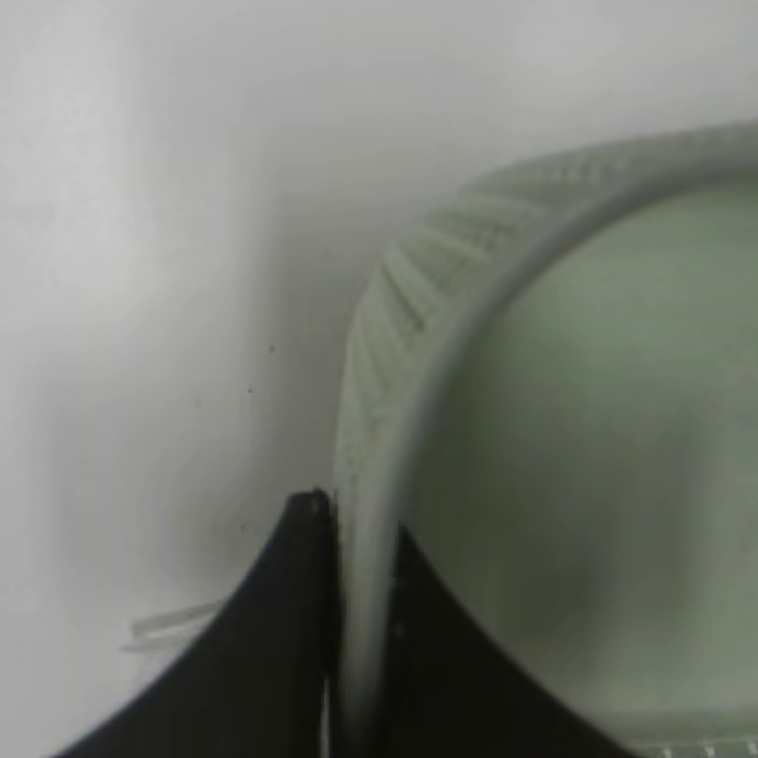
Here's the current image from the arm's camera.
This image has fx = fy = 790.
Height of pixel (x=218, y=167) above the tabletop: 0.000 metres
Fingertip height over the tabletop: 0.076 metres
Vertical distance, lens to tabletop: 0.185 metres
